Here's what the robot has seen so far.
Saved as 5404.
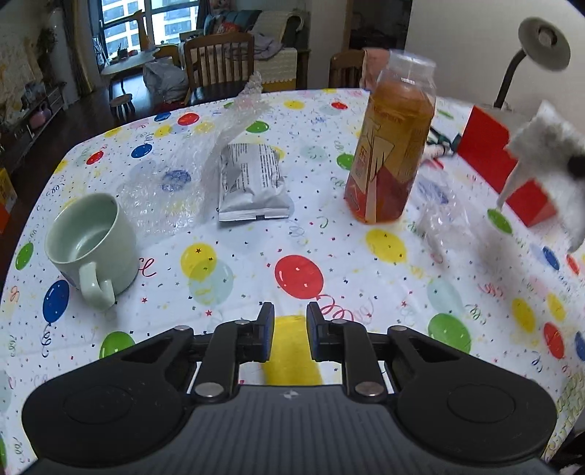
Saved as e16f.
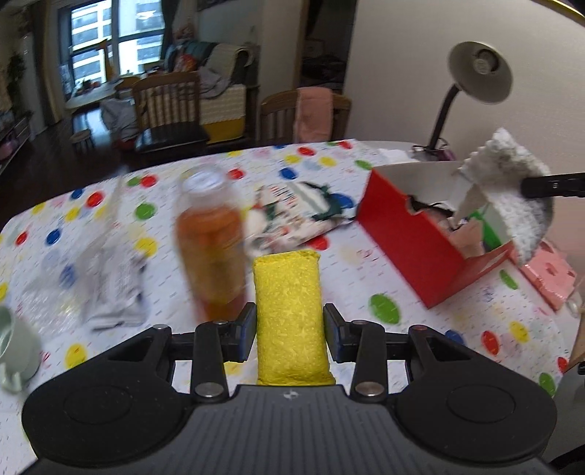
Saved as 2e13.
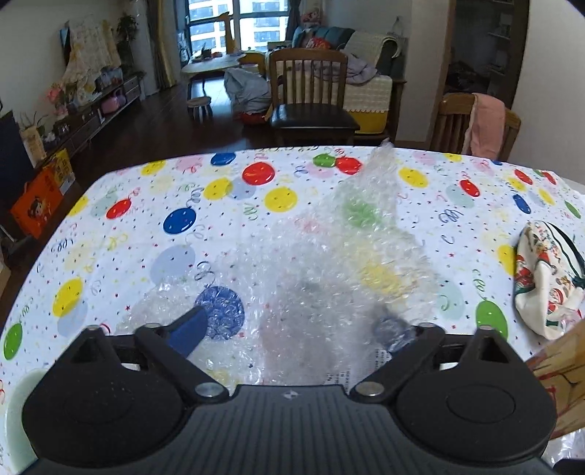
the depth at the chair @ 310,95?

143.2 centimeters

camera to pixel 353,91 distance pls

142.9 centimeters

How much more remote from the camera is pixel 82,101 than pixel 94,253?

174.1 centimeters

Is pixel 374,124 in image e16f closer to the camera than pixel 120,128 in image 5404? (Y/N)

N

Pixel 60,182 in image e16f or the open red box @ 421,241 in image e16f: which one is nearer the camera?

The open red box @ 421,241 in image e16f

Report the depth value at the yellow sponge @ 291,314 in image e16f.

13.4 centimeters

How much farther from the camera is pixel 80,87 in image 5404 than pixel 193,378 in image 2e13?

271.8 centimeters

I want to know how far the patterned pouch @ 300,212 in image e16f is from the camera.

42.8 centimeters

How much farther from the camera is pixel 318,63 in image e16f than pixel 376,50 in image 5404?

206.9 centimeters

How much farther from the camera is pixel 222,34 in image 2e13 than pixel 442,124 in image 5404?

278.6 centimeters

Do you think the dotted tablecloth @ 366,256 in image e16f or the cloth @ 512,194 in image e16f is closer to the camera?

The cloth

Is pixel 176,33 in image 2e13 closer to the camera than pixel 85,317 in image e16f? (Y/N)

N

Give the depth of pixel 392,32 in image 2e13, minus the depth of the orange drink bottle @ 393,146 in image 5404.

122.6 centimeters

